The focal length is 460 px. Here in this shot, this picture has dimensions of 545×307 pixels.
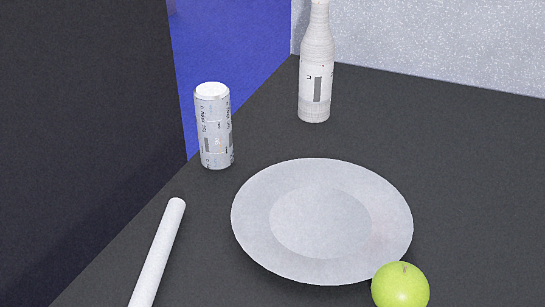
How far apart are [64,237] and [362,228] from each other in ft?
2.358

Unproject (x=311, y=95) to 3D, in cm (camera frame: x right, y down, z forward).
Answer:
(6.8, -10.2, 82.1)

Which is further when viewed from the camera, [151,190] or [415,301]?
[151,190]

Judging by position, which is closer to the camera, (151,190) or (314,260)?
(314,260)

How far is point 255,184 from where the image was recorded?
2.251 ft

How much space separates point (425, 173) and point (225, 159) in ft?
1.040

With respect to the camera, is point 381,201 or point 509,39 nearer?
point 381,201

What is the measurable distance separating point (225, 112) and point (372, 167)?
25.3cm

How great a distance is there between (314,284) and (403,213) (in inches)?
6.60

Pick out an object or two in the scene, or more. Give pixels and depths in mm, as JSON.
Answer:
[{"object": "plate", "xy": [321, 221], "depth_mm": 641}, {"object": "bottle", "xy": [316, 66], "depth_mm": 786}, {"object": "can", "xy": [214, 125], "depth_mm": 684}]

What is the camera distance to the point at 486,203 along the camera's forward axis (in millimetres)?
676

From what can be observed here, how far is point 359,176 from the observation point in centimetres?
70.4

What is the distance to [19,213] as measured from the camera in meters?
0.905

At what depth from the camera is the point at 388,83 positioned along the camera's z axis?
979mm

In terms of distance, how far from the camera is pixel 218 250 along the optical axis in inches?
23.79

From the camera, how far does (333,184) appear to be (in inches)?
27.64

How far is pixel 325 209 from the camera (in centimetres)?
66.1

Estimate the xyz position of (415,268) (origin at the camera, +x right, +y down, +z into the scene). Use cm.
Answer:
(15.8, 12.7, 51.2)
